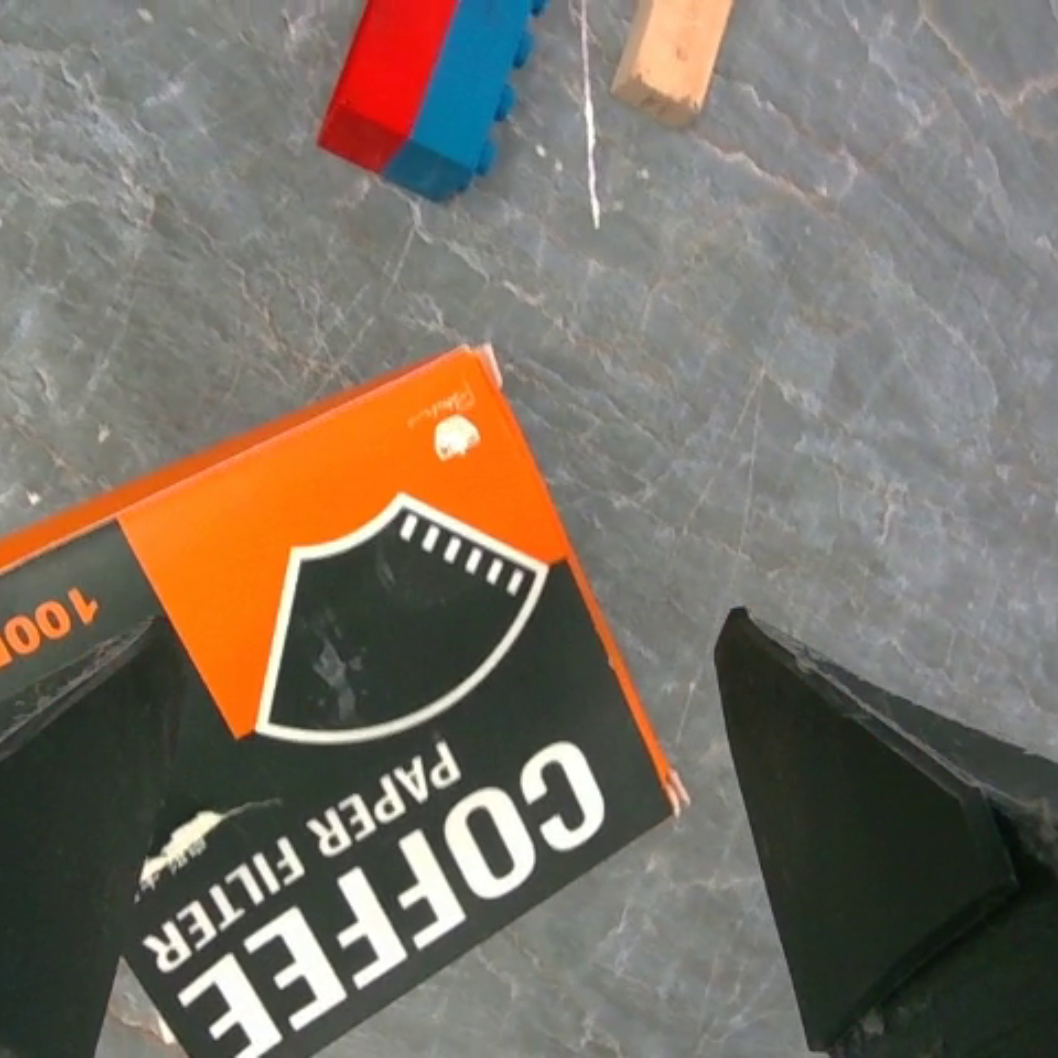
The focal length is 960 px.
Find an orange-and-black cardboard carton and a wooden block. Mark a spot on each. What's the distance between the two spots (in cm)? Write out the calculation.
Orange-and-black cardboard carton: at (419, 759), depth: about 22.3 cm
Wooden block: at (666, 65), depth: about 28.1 cm
Difference in the image plane: about 20.5 cm
Depth difference = 28.1 - 22.3 = 5.8 cm
Straight-line distance = sqrt(difference in the image plane^2 + depth difference^2) = sqrt(20.5^2 + 5.8^2) = 21.3 cm
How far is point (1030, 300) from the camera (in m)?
0.35
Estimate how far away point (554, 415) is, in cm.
29.0
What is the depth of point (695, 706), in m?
0.31
